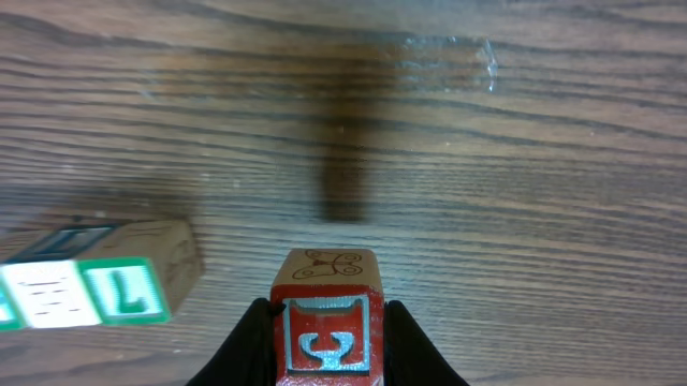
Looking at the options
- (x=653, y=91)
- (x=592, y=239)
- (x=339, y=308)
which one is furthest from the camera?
(x=592, y=239)

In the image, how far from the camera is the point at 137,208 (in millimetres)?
150

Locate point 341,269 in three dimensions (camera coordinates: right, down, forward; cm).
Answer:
(0.0, 2.2, 9.7)

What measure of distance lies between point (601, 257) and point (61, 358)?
0.888ft

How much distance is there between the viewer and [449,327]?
0.165 m

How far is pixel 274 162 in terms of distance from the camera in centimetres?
13.9

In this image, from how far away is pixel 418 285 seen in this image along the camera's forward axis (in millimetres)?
157

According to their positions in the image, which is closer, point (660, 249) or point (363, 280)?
point (363, 280)

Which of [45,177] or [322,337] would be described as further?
[45,177]

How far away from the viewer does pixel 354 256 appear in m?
0.108

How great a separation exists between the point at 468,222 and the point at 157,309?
0.127m

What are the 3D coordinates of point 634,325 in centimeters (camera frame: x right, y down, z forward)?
(13.6, 6.2, 15.9)

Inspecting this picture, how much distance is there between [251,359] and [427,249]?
10.1 cm

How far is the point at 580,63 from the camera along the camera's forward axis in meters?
0.121

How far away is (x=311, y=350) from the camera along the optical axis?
0.085 m

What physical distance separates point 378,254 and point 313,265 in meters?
0.058

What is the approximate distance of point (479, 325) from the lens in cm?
16.4

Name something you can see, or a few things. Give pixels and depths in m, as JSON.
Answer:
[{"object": "red block", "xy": [326, 321], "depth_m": 0.084}]
